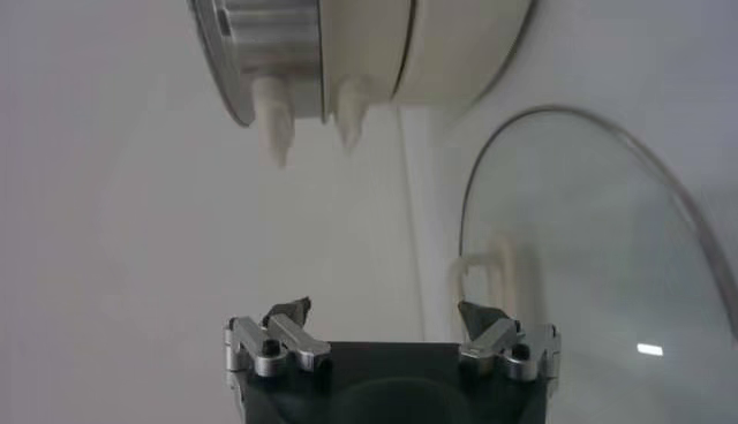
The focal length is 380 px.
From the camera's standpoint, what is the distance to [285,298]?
0.587 metres

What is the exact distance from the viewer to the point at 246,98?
0.868 feet

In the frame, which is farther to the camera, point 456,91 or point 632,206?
point 456,91

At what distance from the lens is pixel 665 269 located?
0.179 m

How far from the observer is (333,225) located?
1.982ft

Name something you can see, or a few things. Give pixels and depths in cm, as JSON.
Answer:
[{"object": "cover", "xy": [589, 254], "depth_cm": 22.6}]

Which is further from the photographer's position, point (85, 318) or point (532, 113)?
point (85, 318)

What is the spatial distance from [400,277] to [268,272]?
20.8 centimetres

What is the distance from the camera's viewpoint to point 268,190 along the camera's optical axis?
1.963 ft

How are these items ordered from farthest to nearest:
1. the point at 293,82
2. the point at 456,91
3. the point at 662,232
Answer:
the point at 456,91
the point at 293,82
the point at 662,232

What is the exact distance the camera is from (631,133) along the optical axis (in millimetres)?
189

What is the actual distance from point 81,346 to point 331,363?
585mm

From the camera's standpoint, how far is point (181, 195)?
0.584 m

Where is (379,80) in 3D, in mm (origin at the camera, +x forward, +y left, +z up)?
(271, -6, 95)

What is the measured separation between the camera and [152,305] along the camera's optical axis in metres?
0.567

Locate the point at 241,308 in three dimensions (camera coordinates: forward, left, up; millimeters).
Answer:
(580, 198, -145)

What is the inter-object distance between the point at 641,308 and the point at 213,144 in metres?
0.578

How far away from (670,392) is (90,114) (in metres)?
0.735
